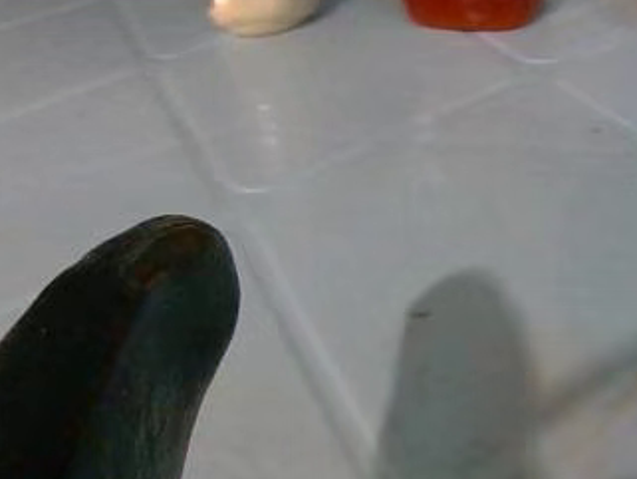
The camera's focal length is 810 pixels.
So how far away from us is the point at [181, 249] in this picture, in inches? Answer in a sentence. In camera coordinates, the point at [181, 249] has a depth of 3.6 in.
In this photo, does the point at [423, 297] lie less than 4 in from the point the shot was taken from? No.
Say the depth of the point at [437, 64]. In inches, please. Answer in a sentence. The point at [437, 64] sits 10.8 in from the camera.
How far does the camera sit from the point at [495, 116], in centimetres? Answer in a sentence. The estimated depth of the point at [495, 116] from the camera is 23.7 cm.
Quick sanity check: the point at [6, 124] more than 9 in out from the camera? Yes.
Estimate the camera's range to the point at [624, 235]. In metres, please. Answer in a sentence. Looking through the camera, the point at [624, 235] is about 0.178 m away.
